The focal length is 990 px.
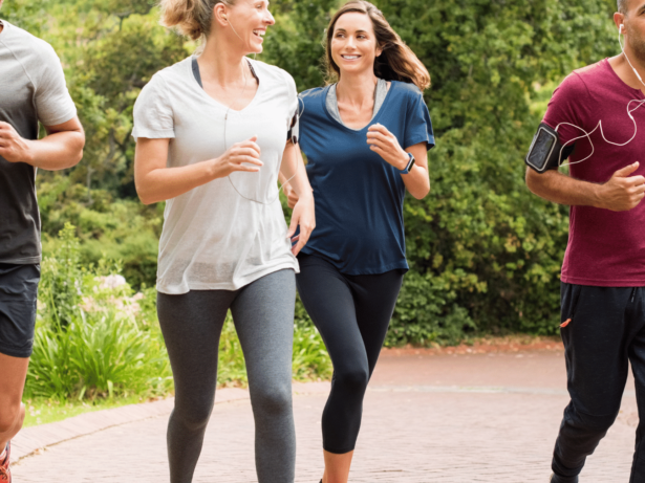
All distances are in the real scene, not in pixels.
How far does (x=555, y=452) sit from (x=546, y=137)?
1310mm

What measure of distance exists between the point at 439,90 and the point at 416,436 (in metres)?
10.8

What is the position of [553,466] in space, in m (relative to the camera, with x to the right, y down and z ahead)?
(0.96, 0.93, 4.12)

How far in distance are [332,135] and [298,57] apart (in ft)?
43.5

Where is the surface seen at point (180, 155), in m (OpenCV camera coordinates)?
(-0.50, -0.30, 3.46)

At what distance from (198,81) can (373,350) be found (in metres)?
1.41

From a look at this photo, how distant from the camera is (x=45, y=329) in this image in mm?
8910

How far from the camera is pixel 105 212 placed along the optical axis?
97.7 ft

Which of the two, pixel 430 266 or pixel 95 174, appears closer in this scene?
pixel 430 266

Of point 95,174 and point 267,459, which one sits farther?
point 95,174

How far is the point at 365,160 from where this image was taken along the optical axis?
4.05 m

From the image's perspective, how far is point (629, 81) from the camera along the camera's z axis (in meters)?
3.75

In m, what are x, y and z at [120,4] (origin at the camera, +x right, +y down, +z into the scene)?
(-8.03, -9.40, 39.10)

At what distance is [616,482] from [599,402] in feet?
6.73

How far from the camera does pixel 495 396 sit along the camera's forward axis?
434 inches

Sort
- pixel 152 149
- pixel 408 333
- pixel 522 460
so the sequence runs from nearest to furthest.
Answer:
pixel 152 149 < pixel 522 460 < pixel 408 333

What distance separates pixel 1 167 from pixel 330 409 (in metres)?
1.60

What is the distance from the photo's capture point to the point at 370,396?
413 inches

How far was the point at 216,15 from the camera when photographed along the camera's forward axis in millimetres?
3532

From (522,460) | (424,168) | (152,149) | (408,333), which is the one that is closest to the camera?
(152,149)

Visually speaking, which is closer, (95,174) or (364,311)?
(364,311)

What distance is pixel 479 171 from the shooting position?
16918 millimetres

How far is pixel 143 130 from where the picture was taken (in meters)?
3.40
